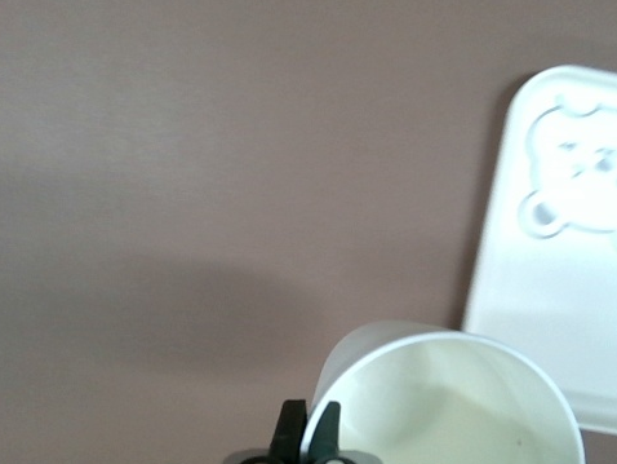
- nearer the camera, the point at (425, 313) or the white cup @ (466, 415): the white cup @ (466, 415)
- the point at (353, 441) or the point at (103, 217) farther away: the point at (103, 217)
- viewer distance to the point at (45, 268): 33.4 centimeters
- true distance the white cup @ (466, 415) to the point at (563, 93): 21.6 centimeters
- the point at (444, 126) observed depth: 31.5 centimeters
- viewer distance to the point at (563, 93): 30.5 centimeters
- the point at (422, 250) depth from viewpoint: 32.0 centimeters
